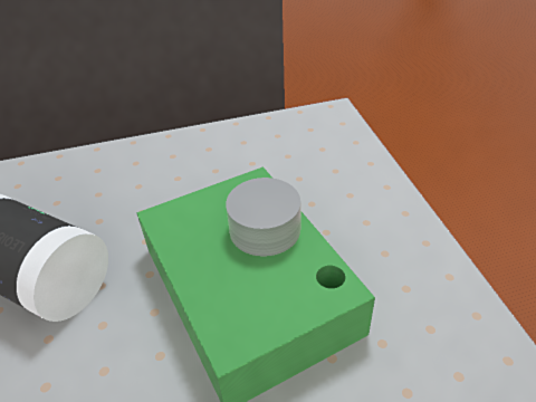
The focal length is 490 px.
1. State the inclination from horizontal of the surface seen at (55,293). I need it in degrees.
90°
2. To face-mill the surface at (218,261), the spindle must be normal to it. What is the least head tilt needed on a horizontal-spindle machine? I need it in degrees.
90°
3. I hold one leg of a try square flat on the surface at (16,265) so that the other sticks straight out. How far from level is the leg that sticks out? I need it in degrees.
50°
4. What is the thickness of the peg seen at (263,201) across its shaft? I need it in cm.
5 cm
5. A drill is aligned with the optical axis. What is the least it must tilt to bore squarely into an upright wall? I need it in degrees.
43°
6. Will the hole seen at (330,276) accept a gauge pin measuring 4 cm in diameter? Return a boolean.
false
